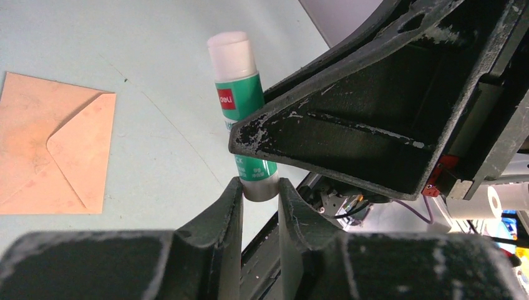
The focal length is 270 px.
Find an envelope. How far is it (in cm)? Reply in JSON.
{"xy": [55, 114], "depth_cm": 32.6}
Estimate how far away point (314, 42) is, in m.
0.617
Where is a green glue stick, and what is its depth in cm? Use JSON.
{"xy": [237, 81], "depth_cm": 10.6}
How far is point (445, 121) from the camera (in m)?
0.096
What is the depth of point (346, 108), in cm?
10.8
